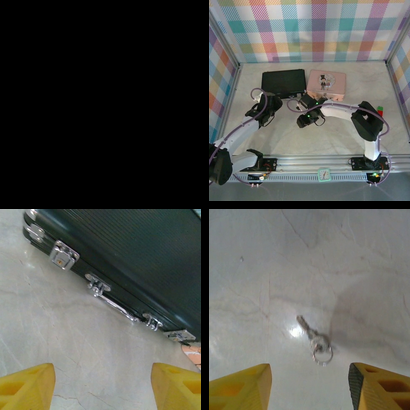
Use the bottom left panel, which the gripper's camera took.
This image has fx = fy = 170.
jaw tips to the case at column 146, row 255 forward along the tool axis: 13.4 centimetres
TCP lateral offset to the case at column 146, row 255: 5.2 centimetres to the right
